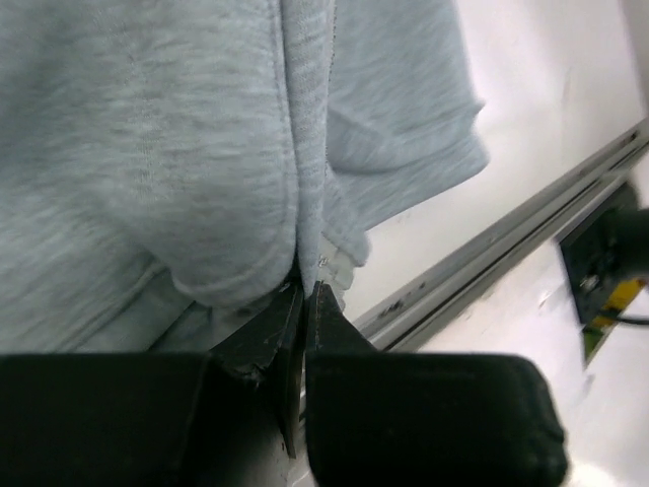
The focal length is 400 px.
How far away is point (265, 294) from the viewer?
4.85 inches

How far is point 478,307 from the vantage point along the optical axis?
239 millimetres

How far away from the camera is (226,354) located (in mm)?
81

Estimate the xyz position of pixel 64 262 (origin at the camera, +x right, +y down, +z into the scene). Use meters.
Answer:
(-0.074, 0.004, 0.113)

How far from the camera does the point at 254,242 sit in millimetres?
117

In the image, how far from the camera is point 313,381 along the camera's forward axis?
3.3 centimetres

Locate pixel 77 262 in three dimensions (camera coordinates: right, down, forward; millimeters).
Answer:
(-72, 4, 115)

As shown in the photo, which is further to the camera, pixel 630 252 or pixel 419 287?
pixel 630 252

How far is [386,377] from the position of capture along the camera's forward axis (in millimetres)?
33

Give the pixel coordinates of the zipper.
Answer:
[331,41]

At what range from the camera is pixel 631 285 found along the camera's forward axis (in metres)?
0.39

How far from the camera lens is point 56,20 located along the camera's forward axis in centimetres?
10.5

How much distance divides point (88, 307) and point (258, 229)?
0.185 ft

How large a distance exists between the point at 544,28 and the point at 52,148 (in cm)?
39.6

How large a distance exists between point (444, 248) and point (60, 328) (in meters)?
0.19

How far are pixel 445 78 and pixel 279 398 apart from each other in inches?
8.16

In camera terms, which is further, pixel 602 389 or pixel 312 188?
pixel 602 389

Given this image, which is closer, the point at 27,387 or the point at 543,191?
the point at 27,387
